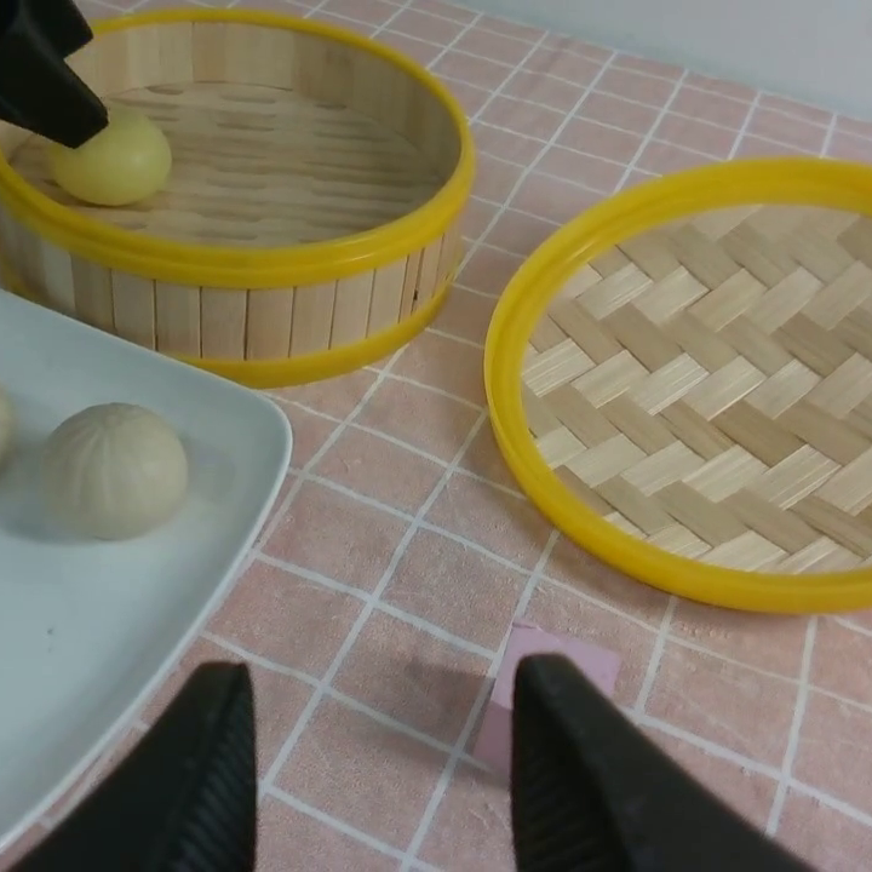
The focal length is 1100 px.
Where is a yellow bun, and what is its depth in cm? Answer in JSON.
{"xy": [112, 173], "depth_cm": 48.6}
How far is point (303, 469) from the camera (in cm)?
43.4
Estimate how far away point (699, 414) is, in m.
0.45
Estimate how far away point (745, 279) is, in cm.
48.6
